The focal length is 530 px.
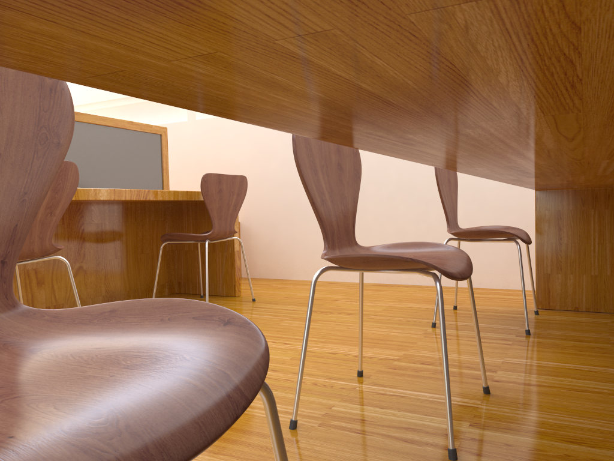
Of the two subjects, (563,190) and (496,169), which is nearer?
(496,169)

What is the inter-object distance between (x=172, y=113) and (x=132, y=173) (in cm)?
161

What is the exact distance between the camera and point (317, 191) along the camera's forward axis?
4.17ft

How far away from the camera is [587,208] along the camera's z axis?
2384mm

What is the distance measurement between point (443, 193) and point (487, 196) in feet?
3.35

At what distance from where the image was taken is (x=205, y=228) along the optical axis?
10.3ft

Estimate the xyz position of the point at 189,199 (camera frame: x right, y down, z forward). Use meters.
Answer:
(-0.60, -0.16, 2.72)

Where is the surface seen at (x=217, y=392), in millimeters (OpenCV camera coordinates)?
(-71, 128, 419)

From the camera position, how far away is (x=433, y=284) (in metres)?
3.31

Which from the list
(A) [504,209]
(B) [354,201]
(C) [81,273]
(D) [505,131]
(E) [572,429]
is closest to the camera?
(D) [505,131]

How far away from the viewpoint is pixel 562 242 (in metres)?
2.44

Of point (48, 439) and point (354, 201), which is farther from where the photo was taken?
point (354, 201)

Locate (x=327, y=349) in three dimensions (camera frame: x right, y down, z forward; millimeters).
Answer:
(74, 421, 1890)

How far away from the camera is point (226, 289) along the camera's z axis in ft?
10.2

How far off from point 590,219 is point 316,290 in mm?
1553

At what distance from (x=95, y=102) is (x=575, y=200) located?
12.8ft

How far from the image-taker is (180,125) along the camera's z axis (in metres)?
4.18

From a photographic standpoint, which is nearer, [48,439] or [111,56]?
[111,56]

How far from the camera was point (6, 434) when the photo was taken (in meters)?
0.32

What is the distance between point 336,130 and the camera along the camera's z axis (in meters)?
0.41

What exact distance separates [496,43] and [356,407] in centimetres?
124

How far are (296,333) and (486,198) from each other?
160cm

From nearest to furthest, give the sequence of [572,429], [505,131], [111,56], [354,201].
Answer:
[111,56]
[505,131]
[572,429]
[354,201]
